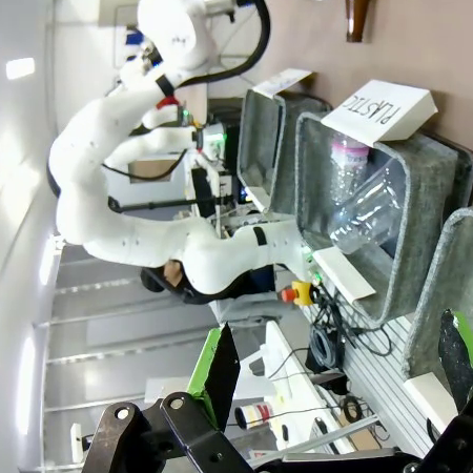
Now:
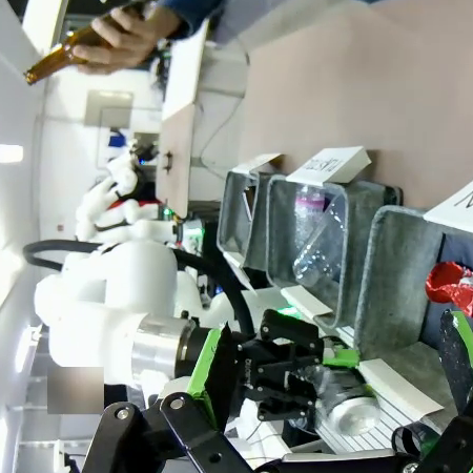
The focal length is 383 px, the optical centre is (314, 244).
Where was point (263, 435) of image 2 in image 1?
[289, 372]
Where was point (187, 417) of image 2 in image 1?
on the gripper
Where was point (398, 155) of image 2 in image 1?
out of view
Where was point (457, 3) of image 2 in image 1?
out of view
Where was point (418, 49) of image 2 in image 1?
out of view
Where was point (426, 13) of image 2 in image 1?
out of view
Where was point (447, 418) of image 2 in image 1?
out of view
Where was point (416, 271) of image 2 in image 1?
out of view
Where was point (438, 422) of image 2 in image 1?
out of view
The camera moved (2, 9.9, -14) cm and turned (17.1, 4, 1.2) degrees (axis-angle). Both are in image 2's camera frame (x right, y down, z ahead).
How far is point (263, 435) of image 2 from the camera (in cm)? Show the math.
Same point in image 1: (289, 372)
Lens distortion: too large to triangulate
Depth by eye ≈ 114.3 cm
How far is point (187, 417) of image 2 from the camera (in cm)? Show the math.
Same point in image 1: it moves with the camera, so can't triangulate
Depth by eye ≈ 8.8 cm
